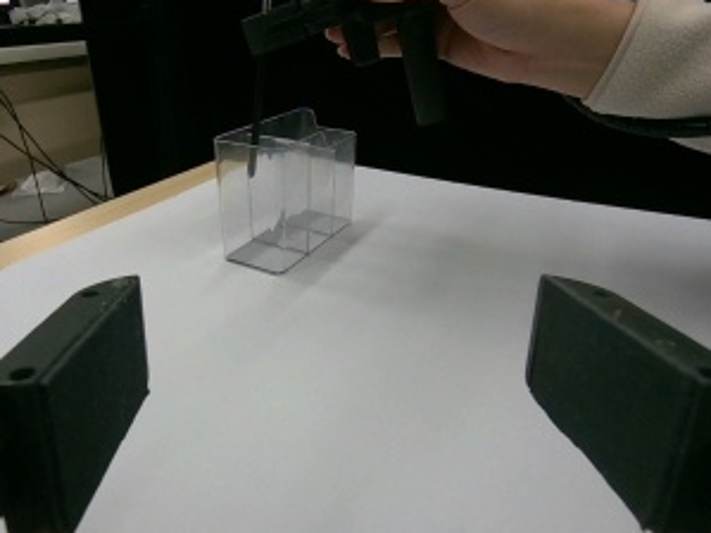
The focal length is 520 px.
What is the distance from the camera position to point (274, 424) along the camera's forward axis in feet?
0.86

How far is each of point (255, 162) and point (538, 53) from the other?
0.20 metres

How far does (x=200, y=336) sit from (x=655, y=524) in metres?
0.29

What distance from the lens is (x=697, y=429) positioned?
0.07 m

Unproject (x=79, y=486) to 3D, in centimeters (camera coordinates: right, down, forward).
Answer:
(-3.9, 3.1, 6.8)

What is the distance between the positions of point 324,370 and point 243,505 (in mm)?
101

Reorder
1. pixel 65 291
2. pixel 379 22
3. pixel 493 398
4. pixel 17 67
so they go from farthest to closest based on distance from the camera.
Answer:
pixel 17 67, pixel 65 291, pixel 379 22, pixel 493 398

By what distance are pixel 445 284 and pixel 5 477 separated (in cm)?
36.3

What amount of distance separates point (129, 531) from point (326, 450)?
0.311 feet

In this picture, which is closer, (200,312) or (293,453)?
(293,453)

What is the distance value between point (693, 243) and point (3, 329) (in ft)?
1.86

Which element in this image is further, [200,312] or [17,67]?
[17,67]

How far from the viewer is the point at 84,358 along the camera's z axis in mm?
70

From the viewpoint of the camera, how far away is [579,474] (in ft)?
0.82

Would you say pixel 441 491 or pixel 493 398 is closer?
pixel 441 491

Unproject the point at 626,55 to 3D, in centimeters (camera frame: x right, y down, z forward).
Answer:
(15.8, -12.4, 32.2)

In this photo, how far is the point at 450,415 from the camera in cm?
28.0

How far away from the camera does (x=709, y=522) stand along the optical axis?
0.244 feet

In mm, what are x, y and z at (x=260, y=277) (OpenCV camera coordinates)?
(-75, 8, 399)

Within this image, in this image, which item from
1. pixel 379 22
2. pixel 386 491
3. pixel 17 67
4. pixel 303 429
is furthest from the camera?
pixel 17 67

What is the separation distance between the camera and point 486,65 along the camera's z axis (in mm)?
355

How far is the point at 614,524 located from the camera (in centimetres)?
22.9

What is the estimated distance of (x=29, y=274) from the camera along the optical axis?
14.94 inches
